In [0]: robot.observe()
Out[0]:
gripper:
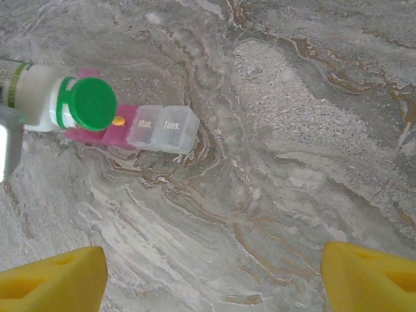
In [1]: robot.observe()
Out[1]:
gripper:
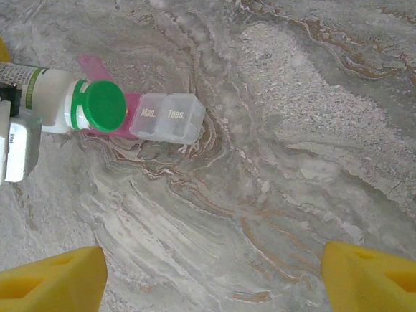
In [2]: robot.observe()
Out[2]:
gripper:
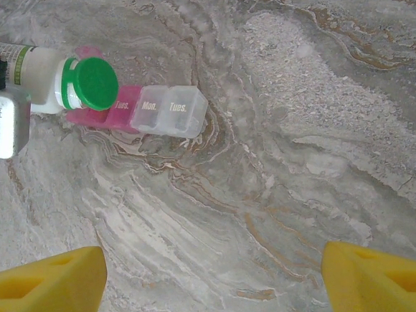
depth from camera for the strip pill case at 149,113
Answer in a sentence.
The range from the camera to the strip pill case at 149,113 is 9.0 in.
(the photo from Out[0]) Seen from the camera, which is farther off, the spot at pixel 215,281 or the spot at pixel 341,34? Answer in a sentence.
Checking the spot at pixel 215,281 against the spot at pixel 341,34, the farther from the camera turns out to be the spot at pixel 341,34.
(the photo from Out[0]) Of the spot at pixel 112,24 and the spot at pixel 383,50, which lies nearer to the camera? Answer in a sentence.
Of the spot at pixel 112,24 and the spot at pixel 383,50, nearest the camera position is the spot at pixel 383,50.
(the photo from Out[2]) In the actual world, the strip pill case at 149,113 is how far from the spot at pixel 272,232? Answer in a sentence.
The actual distance between the strip pill case at 149,113 and the spot at pixel 272,232 is close to 5.2 in.
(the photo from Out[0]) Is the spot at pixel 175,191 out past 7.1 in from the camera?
yep
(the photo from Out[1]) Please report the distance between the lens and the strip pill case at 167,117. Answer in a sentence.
Relative to the camera, the strip pill case at 167,117 sits at a depth of 8.9 in.
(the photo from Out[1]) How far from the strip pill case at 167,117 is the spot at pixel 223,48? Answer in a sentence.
The actual distance between the spot at pixel 223,48 and the strip pill case at 167,117 is close to 3.6 in.
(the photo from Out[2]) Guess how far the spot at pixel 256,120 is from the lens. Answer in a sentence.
Judging by eye, the spot at pixel 256,120 is 8.3 in from the camera.
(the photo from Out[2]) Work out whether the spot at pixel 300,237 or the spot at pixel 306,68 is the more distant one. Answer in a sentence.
Comparing how far the spot at pixel 300,237 and the spot at pixel 306,68 are from the camera, the farther is the spot at pixel 306,68.
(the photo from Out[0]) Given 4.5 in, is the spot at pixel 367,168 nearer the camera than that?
nope
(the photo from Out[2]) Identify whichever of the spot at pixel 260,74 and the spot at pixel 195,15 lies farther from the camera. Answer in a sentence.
Out of the spot at pixel 260,74 and the spot at pixel 195,15, the one further from the camera is the spot at pixel 195,15.
